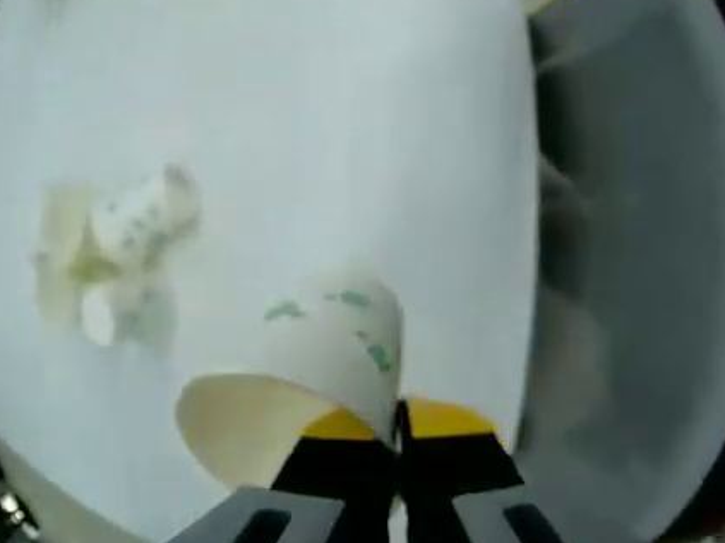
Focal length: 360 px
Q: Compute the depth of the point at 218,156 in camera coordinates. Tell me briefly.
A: Roughly 11.9 inches.
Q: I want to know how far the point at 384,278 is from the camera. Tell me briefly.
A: About 11.5 inches from the camera.
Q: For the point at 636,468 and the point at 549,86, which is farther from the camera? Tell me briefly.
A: The more distant is the point at 549,86.
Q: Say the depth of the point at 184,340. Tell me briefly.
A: 13.0 inches.
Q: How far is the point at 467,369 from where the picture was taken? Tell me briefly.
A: About 11.5 inches from the camera.
